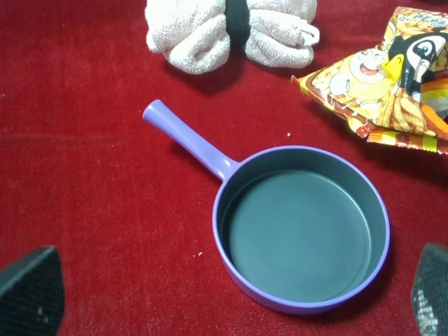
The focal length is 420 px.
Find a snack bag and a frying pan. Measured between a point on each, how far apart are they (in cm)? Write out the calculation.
Snack bag: at (388, 89), depth: about 39.1 cm
Frying pan: at (301, 220), depth: about 39.0 cm
Difference in the image plane: about 14.4 cm
Depth difference = 39.1 - 39.0 = 0.1 cm
Total distance = sqrt(difference in the image plane^2 + depth difference^2) = sqrt(14.4^2 + 0.1^2) = 14.4 cm
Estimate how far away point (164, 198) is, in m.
0.41
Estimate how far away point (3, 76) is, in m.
0.49
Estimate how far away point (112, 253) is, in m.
0.38
